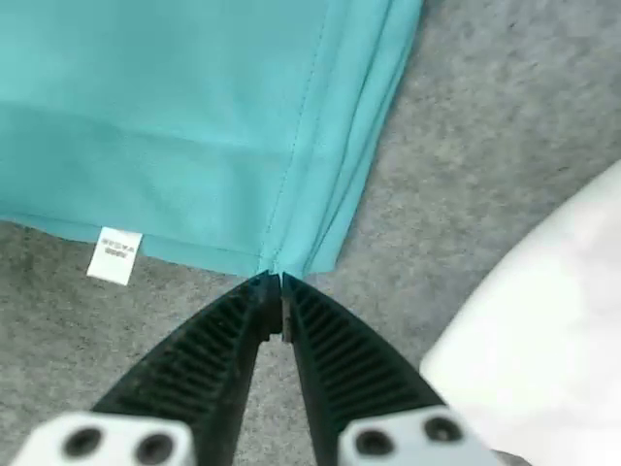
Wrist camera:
Between the spot at pixel (96, 369) and the spot at pixel (275, 155), the one lying at greater depth is the spot at pixel (96, 369).
The spot at pixel (499, 335) has a depth from the camera of 7.0 inches.
The spot at pixel (341, 44) appears at a camera distance of 5.8 inches.
Straight-line distance, the spot at pixel (138, 323) to the spot at pixel (341, 44): 5.8 inches.
Ranking the spot at pixel (138, 323) and the spot at pixel (576, 30) by depth, the farther comes out as the spot at pixel (138, 323).
In the real scene, the spot at pixel (499, 335) and the spot at pixel (275, 155) are separated by 4.5 inches, point to point.
